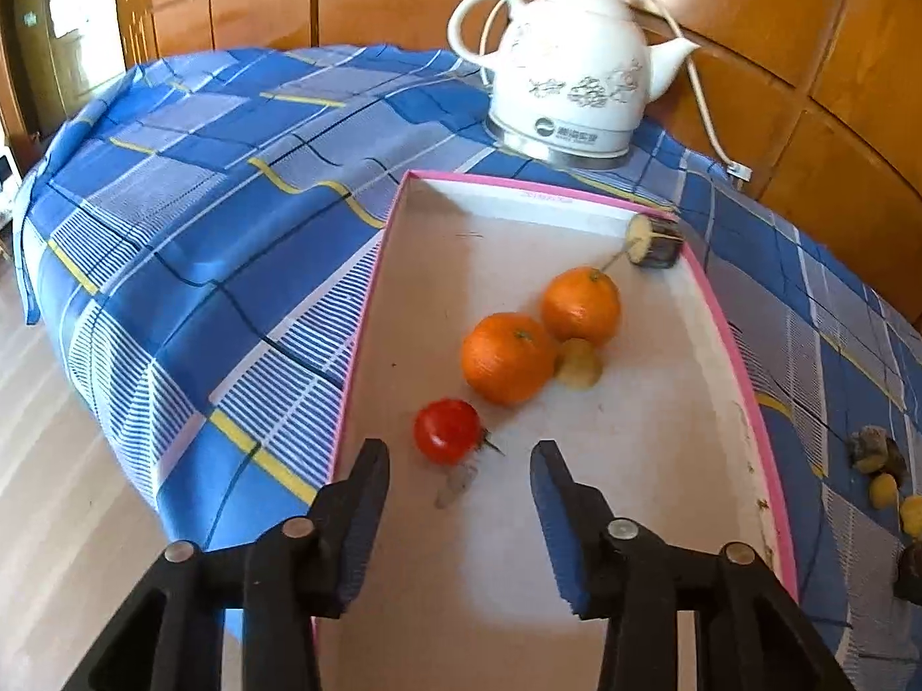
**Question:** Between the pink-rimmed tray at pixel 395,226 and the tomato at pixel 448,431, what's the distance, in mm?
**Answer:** Roughly 124 millimetres

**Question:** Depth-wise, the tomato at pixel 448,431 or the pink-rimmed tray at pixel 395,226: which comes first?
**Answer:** The tomato

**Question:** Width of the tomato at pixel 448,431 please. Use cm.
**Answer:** Roughly 2.6 centimetres

